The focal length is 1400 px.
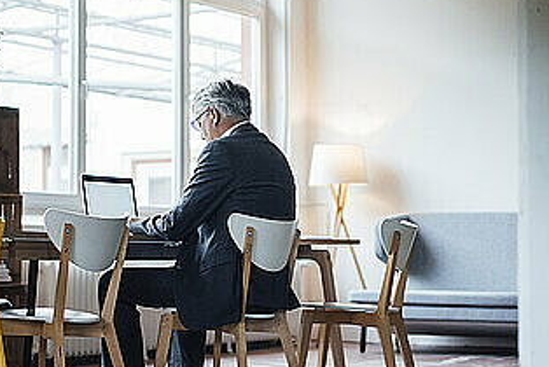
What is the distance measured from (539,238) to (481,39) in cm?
833

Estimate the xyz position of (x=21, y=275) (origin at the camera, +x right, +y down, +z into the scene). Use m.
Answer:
(-1.39, 0.51, 7.69)

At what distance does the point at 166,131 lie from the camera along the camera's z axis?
1001 cm

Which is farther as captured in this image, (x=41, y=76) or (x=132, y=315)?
(x=41, y=76)

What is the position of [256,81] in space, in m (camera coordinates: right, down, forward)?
(-0.14, -0.80, 10.95)

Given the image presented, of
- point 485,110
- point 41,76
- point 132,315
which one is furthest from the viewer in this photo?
point 485,110

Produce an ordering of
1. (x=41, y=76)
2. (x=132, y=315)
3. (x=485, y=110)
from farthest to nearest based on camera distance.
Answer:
(x=485, y=110) → (x=41, y=76) → (x=132, y=315)

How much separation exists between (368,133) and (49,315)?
6.07 metres

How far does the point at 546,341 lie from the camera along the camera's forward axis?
2.25m

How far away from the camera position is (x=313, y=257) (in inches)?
261

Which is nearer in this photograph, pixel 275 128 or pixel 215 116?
pixel 215 116

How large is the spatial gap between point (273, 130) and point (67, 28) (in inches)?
95.7

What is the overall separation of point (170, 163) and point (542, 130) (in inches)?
310

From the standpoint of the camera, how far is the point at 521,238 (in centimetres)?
231

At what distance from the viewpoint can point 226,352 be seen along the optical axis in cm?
973

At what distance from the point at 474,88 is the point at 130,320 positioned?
560 cm

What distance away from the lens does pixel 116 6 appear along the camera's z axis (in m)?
9.53

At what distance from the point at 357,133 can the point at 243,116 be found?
5346mm

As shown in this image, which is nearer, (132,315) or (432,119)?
(132,315)

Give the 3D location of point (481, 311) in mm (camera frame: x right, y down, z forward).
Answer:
(1360, 843, 9252)

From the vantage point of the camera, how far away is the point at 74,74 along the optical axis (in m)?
9.06

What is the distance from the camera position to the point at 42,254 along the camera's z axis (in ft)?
17.2

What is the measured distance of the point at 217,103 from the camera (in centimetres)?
558
